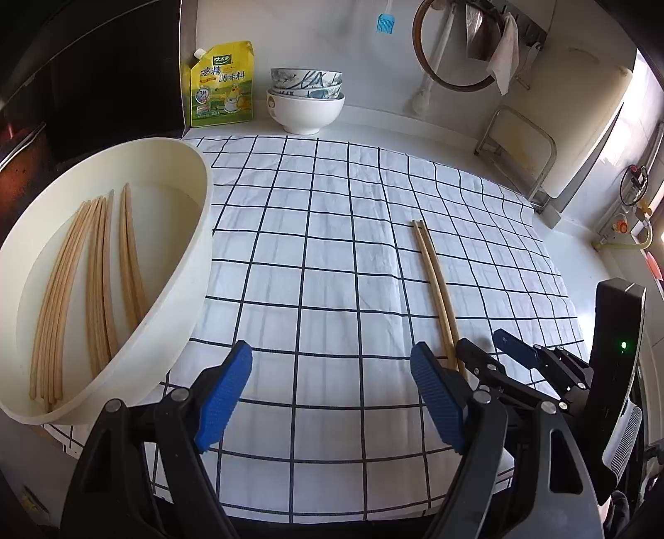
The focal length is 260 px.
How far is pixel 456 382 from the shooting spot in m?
0.079

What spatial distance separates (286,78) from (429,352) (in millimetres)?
388

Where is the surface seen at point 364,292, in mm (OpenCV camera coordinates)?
(28, 12, 215)

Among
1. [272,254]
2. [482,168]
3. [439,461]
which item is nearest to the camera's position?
[439,461]

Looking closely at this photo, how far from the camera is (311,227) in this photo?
25.2 cm

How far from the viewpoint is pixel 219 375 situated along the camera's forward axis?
83 millimetres

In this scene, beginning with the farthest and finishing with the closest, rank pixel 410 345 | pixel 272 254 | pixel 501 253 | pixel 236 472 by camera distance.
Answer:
pixel 501 253 → pixel 272 254 → pixel 410 345 → pixel 236 472

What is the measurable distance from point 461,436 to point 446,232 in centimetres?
26.9

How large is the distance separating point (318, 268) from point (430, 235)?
5.60 inches

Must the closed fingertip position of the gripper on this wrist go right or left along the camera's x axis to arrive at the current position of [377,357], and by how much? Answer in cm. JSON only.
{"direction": "right", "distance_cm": 3.4}

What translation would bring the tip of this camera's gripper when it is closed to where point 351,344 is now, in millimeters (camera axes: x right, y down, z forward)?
(15, 15, 55)

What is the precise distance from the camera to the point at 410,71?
0.367 m

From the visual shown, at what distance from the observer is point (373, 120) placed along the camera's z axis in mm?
456

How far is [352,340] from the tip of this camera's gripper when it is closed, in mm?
61

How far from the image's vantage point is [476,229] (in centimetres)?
30.7

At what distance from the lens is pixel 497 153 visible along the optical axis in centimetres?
50.5

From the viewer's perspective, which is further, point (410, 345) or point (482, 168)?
point (482, 168)

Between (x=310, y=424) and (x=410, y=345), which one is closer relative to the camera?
(x=310, y=424)

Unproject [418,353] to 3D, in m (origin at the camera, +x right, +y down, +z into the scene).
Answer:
(0.039, 0.034, 0.105)

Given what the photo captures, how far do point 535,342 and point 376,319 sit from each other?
200 mm

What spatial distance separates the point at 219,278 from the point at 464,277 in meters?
0.242

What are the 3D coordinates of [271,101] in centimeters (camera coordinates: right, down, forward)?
(-9.4, -27.8, 32.1)

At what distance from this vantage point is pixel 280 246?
230 mm

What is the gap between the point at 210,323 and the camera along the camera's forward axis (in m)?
0.177

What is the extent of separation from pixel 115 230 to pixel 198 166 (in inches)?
4.42

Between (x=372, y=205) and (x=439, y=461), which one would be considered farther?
(x=372, y=205)

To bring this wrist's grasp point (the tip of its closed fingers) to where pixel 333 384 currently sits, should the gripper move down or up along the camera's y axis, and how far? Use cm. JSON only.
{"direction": "down", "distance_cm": 3.9}
